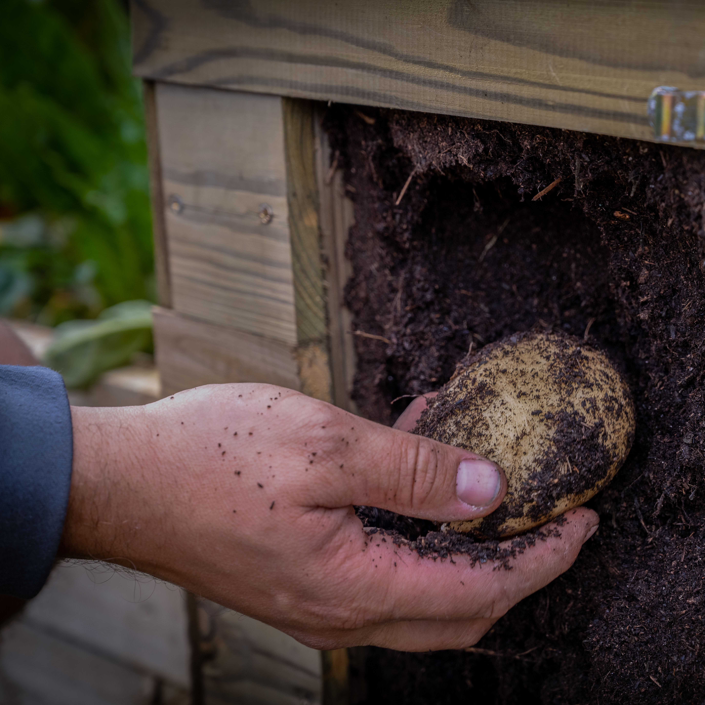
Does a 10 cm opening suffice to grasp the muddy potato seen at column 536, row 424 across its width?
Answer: yes
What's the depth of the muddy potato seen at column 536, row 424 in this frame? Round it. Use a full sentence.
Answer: From the lens, the muddy potato seen at column 536, row 424 is about 42 cm away.
